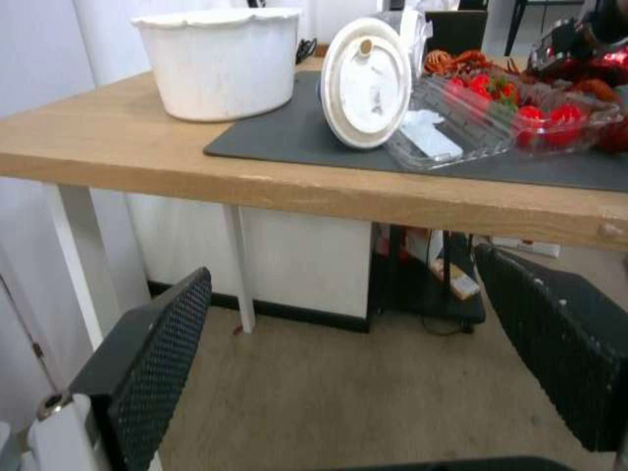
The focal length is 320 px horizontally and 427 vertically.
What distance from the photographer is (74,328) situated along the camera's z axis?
1147 mm

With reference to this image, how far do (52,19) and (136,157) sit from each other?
85.5cm

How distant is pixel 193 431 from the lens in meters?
0.925

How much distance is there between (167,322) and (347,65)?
24.9cm

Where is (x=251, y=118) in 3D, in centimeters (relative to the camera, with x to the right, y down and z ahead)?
(-8.2, -11.7, 42.1)

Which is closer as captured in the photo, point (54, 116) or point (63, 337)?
point (54, 116)

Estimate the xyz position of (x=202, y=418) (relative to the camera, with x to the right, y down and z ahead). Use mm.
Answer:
(-333, 408, 951)

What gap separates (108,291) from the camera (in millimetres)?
589

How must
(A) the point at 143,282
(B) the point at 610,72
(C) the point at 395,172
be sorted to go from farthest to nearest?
(A) the point at 143,282, (B) the point at 610,72, (C) the point at 395,172

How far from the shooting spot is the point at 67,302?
1097 millimetres

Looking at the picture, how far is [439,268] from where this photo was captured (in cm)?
128.2

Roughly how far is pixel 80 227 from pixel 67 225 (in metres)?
0.019

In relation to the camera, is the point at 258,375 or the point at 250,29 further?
the point at 258,375

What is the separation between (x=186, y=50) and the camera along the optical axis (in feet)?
1.198

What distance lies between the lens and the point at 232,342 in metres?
1.143

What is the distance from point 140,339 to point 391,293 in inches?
47.25

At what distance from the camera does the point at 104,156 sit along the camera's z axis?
34.2cm

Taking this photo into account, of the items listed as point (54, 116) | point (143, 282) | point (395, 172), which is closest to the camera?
point (395, 172)

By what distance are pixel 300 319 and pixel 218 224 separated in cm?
40.0

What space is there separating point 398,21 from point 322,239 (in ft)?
2.123

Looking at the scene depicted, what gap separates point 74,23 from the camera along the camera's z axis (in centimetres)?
93.1

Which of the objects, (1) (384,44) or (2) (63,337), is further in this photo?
(2) (63,337)

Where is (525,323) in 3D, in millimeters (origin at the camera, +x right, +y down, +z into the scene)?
(61, 19, 92)
